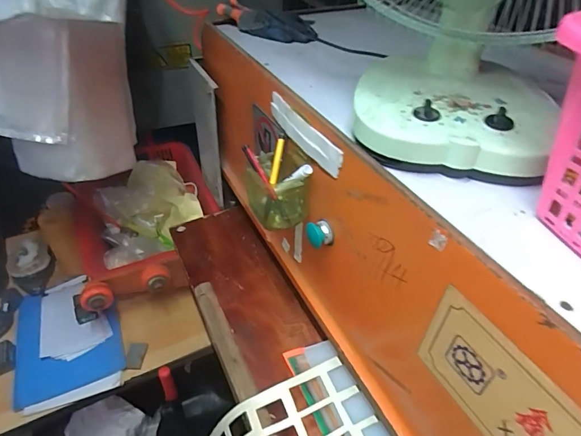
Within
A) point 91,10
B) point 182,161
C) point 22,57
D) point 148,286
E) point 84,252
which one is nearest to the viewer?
point 91,10

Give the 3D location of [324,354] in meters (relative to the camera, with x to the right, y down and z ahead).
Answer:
(0.055, 0.224, 0.641)

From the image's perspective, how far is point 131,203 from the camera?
1107 mm

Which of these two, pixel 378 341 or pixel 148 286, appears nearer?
pixel 378 341

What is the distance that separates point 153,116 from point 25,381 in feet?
2.812

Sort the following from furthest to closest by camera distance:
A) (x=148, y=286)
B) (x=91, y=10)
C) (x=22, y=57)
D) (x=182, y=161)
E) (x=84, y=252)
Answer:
(x=182, y=161) → (x=84, y=252) → (x=148, y=286) → (x=22, y=57) → (x=91, y=10)

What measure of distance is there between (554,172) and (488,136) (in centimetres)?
7.9

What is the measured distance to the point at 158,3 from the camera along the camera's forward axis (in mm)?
1126

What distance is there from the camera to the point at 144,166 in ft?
4.017

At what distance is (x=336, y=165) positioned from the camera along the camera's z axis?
0.482 metres

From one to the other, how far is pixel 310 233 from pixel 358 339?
22.7 cm

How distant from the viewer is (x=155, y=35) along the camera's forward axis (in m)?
1.259

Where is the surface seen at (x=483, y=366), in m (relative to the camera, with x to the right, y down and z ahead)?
(0.170, 0.131, 0.351)

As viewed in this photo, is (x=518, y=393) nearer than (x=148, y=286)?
Yes

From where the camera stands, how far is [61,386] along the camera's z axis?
816mm

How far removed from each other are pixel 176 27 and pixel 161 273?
81.1 cm

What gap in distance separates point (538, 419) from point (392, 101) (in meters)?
0.334

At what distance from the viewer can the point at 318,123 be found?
0.506 metres

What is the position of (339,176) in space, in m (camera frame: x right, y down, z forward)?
(0.061, -0.052, 0.487)

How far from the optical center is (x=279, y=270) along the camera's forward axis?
0.813 metres

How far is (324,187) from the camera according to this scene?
53.9 centimetres

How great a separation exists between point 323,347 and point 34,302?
0.782 m
